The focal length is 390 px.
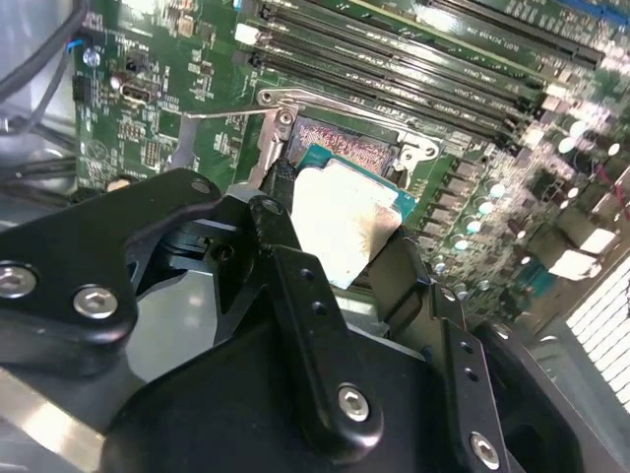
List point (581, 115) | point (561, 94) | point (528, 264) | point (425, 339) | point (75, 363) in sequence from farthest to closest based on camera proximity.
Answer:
point (528, 264)
point (581, 115)
point (561, 94)
point (425, 339)
point (75, 363)

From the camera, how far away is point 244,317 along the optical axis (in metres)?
0.09

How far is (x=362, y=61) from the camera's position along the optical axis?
7.50 inches

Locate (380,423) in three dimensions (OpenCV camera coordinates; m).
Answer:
(0.011, 0.030, 0.062)

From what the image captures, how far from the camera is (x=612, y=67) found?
19.3 centimetres

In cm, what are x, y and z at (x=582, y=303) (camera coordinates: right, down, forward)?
(16.2, 4.1, 23.2)

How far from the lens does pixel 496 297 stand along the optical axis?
28.0cm

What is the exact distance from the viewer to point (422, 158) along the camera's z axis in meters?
0.22

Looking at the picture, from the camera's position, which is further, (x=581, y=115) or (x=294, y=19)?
(x=581, y=115)

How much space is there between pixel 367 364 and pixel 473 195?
7.13 inches

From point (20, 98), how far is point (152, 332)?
0.498 ft

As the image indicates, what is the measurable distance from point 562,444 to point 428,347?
0.111 ft

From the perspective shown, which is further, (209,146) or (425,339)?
(209,146)

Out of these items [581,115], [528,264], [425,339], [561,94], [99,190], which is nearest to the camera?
[425,339]

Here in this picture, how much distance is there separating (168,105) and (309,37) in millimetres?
82

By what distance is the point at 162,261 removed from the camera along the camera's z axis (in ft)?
0.32

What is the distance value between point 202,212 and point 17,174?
209 millimetres

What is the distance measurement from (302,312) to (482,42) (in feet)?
0.57

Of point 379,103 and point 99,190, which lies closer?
point 379,103

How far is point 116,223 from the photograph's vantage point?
7.7 centimetres

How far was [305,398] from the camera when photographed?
2.44 inches

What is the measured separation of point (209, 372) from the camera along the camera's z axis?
63 mm

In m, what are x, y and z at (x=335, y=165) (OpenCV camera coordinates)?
(0.008, -0.024, 0.133)
